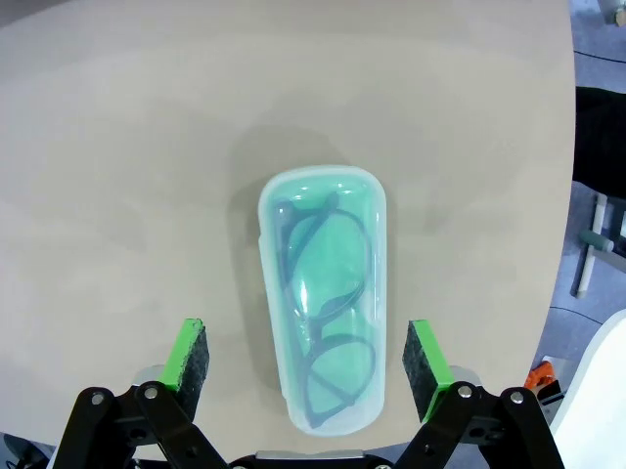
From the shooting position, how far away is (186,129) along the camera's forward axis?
16.6 cm

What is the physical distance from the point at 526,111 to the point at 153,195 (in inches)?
8.92

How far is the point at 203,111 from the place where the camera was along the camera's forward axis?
164mm

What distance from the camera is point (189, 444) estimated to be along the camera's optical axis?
7.1 centimetres

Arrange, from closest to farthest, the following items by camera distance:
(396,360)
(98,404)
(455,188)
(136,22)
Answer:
(98,404)
(136,22)
(455,188)
(396,360)

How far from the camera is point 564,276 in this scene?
4.384ft

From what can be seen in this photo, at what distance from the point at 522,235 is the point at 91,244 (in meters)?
0.272

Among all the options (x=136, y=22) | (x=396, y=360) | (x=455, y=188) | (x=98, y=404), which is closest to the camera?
(x=98, y=404)

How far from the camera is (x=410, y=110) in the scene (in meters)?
0.176

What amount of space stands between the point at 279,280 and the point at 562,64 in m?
0.233

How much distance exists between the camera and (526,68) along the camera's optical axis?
17.4 centimetres

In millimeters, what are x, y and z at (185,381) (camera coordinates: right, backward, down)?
(-41, -102, 45)

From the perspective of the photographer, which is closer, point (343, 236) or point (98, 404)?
point (98, 404)

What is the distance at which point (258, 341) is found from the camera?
209 millimetres

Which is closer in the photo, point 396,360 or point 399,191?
point 399,191

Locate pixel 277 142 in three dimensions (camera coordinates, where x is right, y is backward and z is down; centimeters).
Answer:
(-1.9, -17.4, -5.0)

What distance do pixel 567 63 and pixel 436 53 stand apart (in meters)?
0.108

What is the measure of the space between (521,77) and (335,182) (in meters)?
0.139

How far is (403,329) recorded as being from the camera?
0.717 feet

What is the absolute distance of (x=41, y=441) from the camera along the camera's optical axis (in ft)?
0.732

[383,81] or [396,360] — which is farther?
[396,360]

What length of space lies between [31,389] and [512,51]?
0.429 metres

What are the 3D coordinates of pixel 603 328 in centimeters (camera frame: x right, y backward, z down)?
(31.3, -28.1, 9.5)
